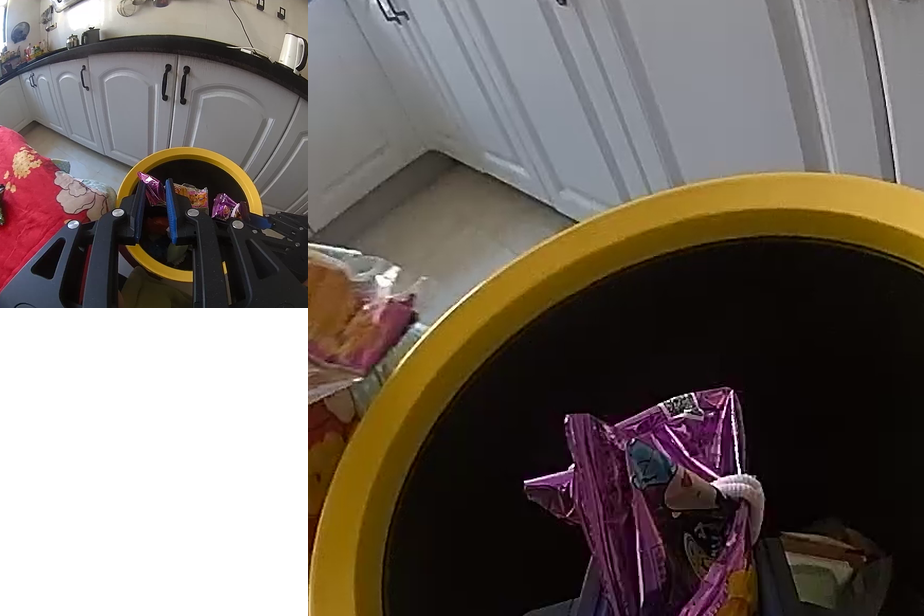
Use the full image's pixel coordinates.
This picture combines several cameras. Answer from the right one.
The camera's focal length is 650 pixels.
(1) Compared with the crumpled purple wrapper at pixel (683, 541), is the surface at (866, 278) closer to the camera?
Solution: no
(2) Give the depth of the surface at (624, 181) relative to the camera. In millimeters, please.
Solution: 907 millimeters
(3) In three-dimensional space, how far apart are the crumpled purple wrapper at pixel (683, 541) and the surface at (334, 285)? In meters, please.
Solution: 0.093 meters
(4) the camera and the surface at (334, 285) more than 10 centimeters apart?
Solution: yes
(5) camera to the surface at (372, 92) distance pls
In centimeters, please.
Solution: 169.6 centimeters
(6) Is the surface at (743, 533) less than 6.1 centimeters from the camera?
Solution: no
